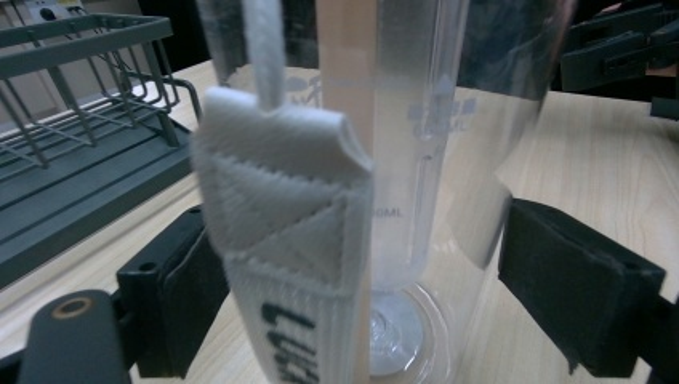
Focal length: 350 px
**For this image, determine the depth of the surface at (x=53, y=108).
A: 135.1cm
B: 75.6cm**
A

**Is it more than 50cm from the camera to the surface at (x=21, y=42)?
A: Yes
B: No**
B

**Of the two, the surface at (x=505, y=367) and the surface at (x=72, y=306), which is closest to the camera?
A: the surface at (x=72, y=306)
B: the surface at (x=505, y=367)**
A

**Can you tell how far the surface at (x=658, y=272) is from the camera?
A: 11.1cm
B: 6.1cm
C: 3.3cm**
B

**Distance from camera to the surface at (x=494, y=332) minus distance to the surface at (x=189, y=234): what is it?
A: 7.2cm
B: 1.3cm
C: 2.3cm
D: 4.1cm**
A

